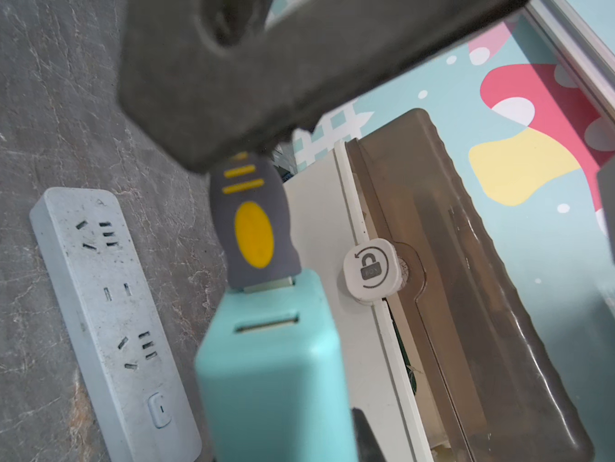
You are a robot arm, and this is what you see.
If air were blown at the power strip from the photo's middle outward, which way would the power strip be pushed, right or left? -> left
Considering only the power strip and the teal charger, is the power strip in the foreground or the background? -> the background
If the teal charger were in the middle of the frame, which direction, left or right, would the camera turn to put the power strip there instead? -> left
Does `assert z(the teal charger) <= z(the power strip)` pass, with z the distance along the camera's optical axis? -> yes
